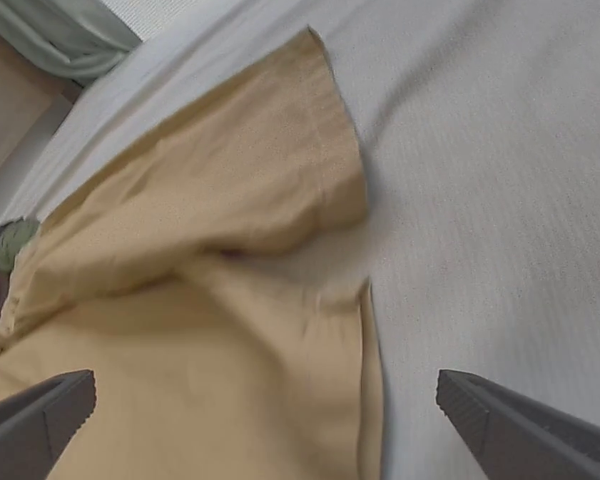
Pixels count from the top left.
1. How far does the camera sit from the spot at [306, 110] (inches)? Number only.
9.9
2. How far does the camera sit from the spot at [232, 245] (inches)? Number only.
7.2
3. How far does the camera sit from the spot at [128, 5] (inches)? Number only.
42.2
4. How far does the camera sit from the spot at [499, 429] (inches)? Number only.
2.8
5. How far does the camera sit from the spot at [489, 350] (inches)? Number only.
4.7
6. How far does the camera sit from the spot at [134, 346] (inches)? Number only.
9.1
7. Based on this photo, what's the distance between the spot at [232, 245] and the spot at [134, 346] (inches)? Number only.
4.5
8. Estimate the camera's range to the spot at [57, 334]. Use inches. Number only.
11.2
